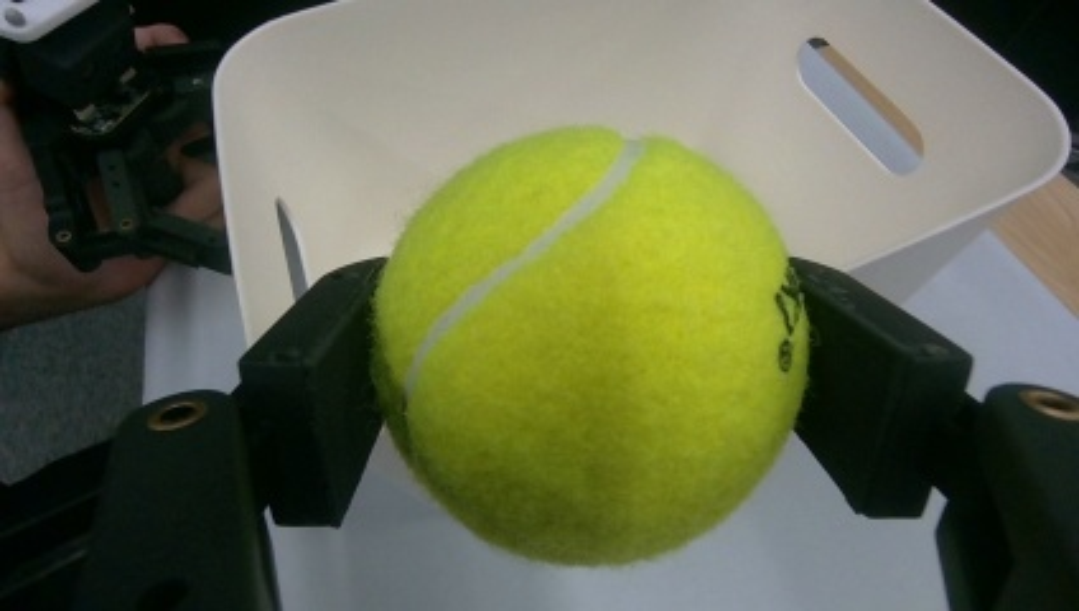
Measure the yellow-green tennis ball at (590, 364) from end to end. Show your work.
Actual size ≈ 6.2 cm
Endpoints: (590, 128), (590, 563)
Size in pixels = 563 − 128 = 435 px
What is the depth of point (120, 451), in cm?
6.2
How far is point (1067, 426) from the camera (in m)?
0.061
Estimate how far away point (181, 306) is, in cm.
33.0
